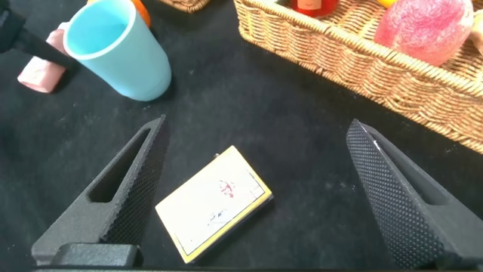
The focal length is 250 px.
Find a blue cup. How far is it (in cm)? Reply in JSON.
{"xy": [111, 51], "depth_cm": 22.4}
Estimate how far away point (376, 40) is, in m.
0.236
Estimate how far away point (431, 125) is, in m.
0.221
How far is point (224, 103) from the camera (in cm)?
28.6
